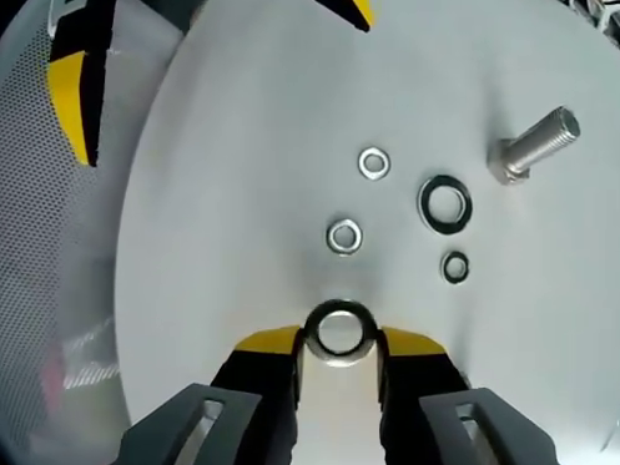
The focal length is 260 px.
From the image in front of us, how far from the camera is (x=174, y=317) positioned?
14.4 cm

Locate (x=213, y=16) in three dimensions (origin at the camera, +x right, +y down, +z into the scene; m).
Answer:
(-0.095, -0.198, 0.174)

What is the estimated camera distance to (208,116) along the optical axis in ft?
0.518

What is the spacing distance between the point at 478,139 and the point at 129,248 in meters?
0.247

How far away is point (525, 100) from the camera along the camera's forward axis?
5.53 inches

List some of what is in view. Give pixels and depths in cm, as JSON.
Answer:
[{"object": "large washer", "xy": [343, 307], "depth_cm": 11.7}]

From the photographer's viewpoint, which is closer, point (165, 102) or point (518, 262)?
point (518, 262)

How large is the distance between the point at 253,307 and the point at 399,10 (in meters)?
0.255

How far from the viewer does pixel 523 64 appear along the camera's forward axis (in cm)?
14.4

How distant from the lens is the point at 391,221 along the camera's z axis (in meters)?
0.139

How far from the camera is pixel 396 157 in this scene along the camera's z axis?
0.143 meters

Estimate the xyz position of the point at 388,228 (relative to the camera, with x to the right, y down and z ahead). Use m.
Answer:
(0.042, -0.002, 0.139)

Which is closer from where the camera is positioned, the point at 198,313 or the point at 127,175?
the point at 198,313

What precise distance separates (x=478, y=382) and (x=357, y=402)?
0.078m

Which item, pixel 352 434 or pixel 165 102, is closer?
pixel 352 434

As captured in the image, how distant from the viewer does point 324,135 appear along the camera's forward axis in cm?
14.9

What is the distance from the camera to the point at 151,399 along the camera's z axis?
0.139 meters

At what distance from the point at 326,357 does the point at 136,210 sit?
0.499 feet
